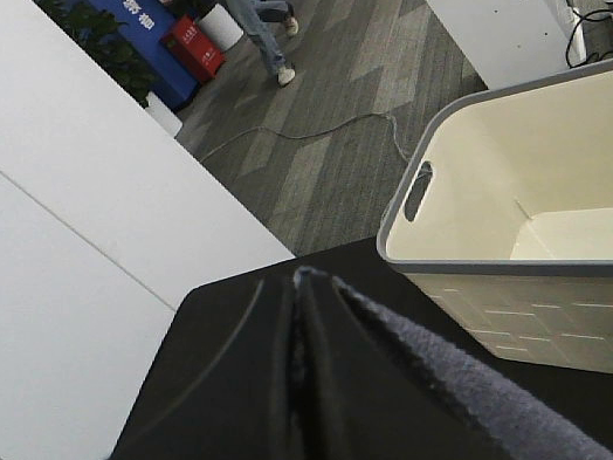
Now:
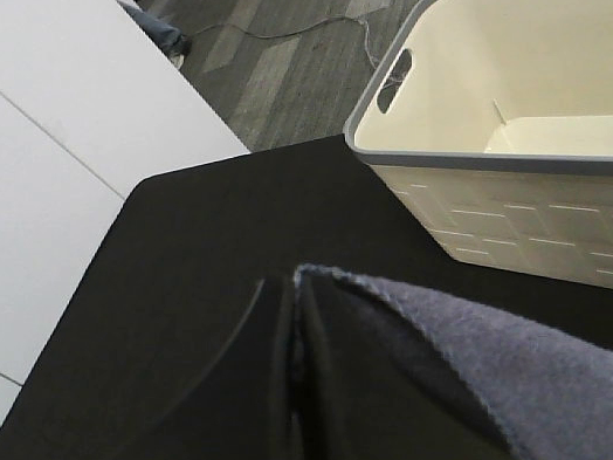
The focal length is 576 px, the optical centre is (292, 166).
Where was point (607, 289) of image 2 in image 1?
out of view
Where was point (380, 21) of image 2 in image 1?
[407, 115]
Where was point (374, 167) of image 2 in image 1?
[407, 275]
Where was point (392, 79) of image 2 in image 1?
[416, 189]
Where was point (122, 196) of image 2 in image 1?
[172, 307]
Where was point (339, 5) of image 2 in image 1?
[366, 103]
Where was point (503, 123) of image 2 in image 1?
[528, 218]
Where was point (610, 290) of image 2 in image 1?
out of view
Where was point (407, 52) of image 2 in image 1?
[427, 163]
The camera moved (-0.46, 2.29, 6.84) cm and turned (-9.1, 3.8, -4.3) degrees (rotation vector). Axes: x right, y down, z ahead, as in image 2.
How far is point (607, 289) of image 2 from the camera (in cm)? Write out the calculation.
In image 1: out of view, so can't triangulate
Depth by eye ≈ 54.0 cm
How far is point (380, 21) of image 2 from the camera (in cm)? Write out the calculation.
In image 1: (407, 115)
Lens distortion: small
With the camera's turn undone = (407, 115) rotated by (9.1, -3.8, 4.3) degrees = (377, 29)
Shift in y = 29 - 21 = 8 px, too small to triangulate
Depth by eye ≈ 258.4 cm
